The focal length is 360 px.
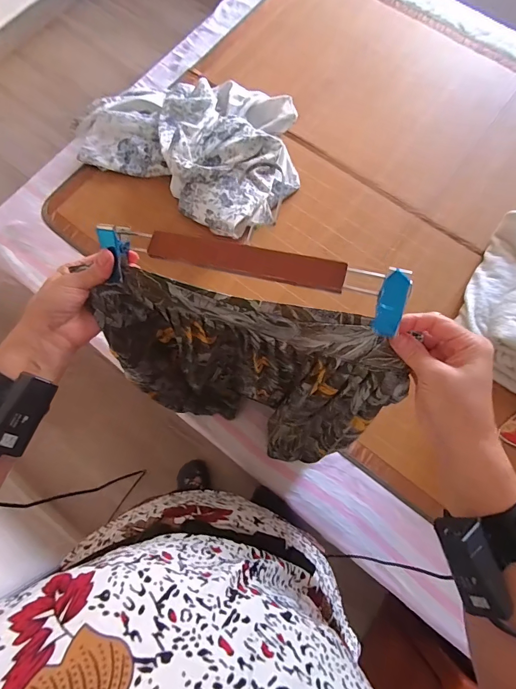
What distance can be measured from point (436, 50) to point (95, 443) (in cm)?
188.2

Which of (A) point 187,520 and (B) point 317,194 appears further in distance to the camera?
(B) point 317,194

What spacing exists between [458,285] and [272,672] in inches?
42.36

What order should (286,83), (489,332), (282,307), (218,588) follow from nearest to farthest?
(218,588)
(282,307)
(489,332)
(286,83)

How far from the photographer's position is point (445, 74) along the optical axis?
1207mm

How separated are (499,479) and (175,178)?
109.0 centimetres

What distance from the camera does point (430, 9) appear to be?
1.32 metres

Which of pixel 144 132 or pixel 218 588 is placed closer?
pixel 218 588

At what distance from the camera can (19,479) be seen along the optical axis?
1312mm

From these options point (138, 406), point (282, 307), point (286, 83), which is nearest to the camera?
point (282, 307)

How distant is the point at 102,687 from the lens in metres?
0.17

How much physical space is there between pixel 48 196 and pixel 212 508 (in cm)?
112.3

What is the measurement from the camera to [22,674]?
6.84 inches

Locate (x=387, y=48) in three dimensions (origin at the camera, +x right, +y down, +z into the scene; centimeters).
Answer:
(44.8, -102.3, 124.2)

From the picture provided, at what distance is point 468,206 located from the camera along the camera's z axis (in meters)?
1.12

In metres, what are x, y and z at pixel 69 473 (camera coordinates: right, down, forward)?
(-0.732, 0.500, 1.392)

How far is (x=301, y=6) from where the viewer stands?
129.7 cm

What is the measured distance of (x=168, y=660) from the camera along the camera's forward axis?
0.652 ft

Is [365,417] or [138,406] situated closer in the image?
[365,417]

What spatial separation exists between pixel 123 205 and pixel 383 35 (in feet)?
3.54

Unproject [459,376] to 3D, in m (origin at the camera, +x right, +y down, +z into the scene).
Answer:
(0.165, 0.026, 0.295)

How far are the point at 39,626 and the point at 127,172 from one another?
46.89 inches

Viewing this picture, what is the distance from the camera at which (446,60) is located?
3.997ft
